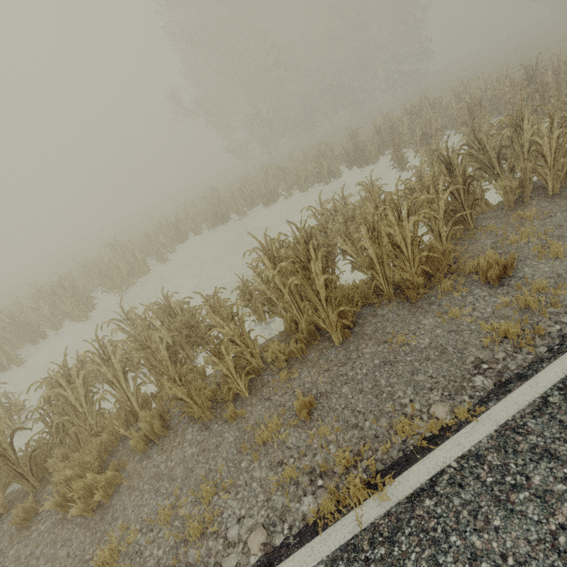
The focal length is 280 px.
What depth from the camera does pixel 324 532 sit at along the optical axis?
8.42ft

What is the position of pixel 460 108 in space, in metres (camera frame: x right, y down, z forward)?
(7.90, -7.82, 12.67)

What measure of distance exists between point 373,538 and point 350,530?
0.67ft

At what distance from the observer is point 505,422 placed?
2717mm

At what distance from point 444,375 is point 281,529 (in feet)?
8.23

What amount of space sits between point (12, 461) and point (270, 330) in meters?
4.76

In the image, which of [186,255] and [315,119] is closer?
[186,255]

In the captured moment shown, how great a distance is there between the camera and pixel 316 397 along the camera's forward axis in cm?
399

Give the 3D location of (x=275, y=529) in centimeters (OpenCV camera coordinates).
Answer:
(-8, 246, 284)

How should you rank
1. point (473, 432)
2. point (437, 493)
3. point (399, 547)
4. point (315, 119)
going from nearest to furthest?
1. point (399, 547)
2. point (437, 493)
3. point (473, 432)
4. point (315, 119)

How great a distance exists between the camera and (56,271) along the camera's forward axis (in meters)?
25.2

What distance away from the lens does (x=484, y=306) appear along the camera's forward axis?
4168 millimetres

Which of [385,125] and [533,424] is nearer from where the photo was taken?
[533,424]

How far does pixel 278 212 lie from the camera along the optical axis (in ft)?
53.1

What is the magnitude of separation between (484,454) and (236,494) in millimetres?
2642

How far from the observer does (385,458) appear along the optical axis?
2.97m

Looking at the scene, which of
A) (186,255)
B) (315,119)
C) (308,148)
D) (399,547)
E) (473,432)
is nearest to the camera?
(399,547)

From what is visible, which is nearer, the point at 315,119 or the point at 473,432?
the point at 473,432

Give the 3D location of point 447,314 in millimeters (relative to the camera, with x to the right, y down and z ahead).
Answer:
(2498, 465, 4309)

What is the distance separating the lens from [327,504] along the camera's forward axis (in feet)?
8.98

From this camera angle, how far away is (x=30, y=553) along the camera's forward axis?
3.71m

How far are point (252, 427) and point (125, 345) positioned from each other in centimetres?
316

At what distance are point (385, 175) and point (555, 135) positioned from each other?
8829 mm
